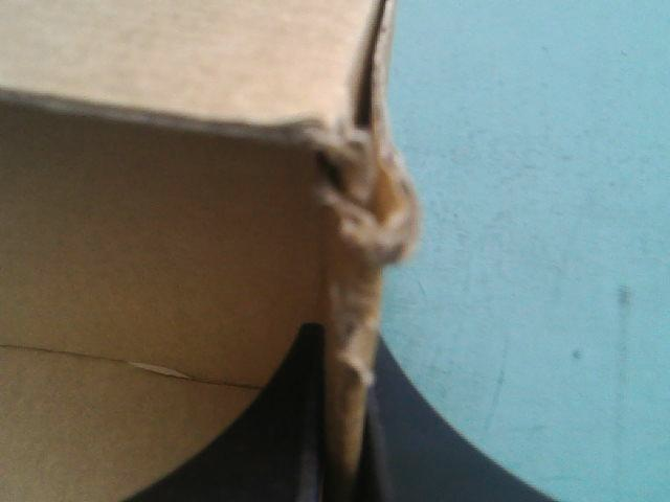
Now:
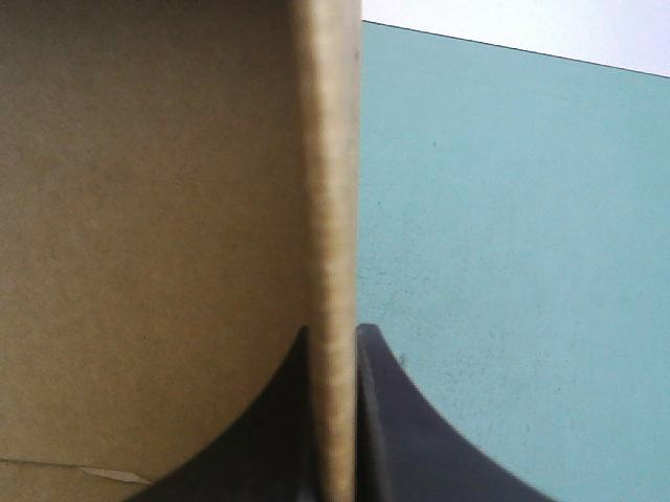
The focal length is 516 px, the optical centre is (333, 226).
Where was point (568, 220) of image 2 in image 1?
out of view
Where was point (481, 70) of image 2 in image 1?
out of view
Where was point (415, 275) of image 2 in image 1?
[621, 157]
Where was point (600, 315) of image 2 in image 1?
out of view
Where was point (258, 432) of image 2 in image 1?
on the gripper
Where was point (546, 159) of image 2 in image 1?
out of view
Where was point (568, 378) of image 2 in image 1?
out of view
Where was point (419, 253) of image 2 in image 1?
[622, 121]
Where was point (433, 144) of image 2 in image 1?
out of view
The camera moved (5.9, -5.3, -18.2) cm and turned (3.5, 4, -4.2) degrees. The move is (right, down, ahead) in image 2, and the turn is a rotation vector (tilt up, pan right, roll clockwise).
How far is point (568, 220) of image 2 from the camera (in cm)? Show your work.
In image 1: out of view, so can't triangulate
Depth by eye ≈ 49.4 cm
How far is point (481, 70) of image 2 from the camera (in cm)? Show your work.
In image 1: out of view, so can't triangulate
Depth by eye ≈ 55.3 cm
